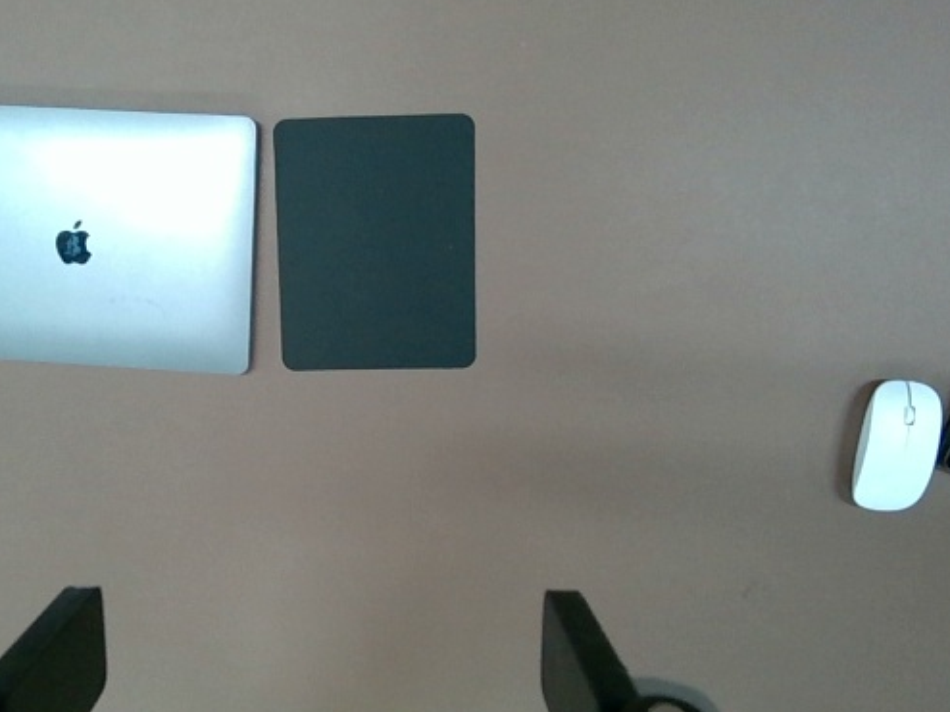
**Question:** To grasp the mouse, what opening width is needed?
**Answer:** 6.2 cm.

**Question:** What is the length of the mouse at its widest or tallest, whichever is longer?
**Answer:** 11.1 cm.

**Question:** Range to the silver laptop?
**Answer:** 62.0 cm.

